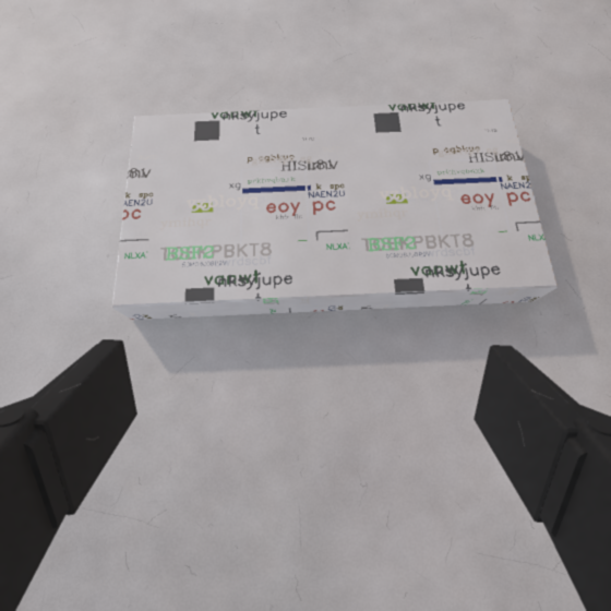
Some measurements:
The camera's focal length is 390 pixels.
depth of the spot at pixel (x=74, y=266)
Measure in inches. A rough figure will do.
approx. 8 in
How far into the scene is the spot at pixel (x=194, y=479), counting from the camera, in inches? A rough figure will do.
approx. 6 in
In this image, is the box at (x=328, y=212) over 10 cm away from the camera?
yep
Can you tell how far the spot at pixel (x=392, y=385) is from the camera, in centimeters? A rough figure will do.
approx. 18 cm
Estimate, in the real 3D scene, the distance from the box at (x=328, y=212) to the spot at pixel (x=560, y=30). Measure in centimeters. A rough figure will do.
approx. 20 cm
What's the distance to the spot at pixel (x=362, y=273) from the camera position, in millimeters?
approx. 170 mm
